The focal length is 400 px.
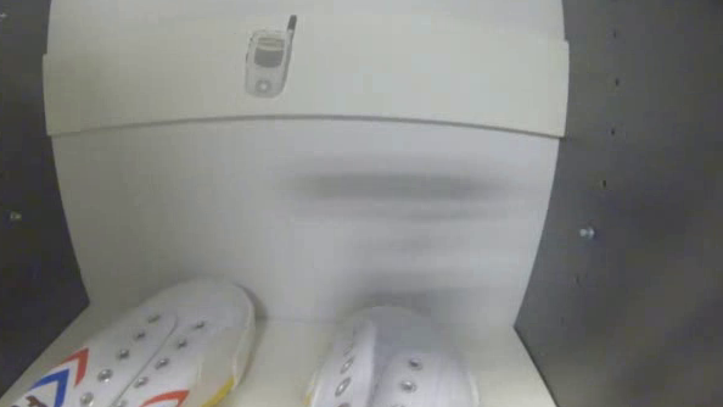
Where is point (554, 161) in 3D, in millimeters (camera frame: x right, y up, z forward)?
(120, 35, 230)

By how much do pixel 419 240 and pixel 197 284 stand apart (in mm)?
146

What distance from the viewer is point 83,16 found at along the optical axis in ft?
0.628

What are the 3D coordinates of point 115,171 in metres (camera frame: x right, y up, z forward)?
(-0.159, 0.031, 0.226)

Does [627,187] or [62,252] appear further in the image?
[62,252]

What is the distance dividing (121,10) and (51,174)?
139 mm

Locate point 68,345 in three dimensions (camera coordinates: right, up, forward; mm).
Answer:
(-201, -102, 203)

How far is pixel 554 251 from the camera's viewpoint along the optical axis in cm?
22.2

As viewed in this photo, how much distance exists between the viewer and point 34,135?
200mm

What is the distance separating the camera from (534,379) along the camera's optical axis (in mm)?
200

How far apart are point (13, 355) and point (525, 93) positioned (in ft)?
1.201

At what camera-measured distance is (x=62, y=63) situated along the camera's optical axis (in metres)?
0.199

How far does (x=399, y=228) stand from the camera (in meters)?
0.245

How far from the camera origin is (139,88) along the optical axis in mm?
210

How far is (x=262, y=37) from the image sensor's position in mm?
206

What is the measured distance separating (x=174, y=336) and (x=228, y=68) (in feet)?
0.574

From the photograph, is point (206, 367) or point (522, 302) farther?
point (522, 302)

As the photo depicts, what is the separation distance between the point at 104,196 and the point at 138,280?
0.076 metres

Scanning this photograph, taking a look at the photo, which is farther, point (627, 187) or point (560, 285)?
point (560, 285)

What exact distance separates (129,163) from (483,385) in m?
0.266

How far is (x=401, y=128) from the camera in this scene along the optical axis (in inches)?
8.85
